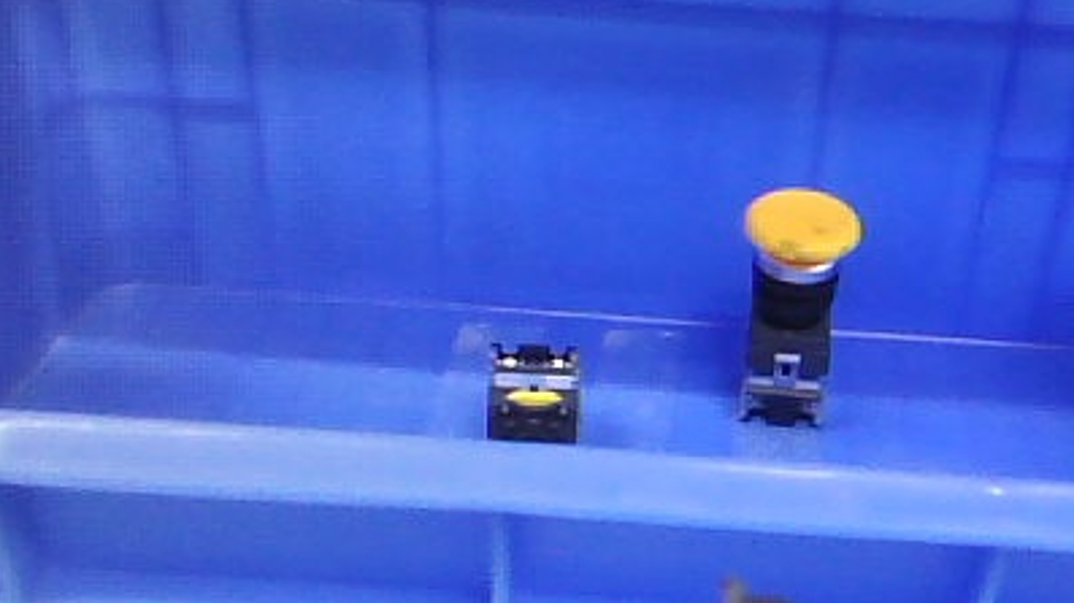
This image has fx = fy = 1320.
Looking at the picture, what's the actual width of the upright yellow-orange domed button? Measure in centimeters. Digits only.
3.7
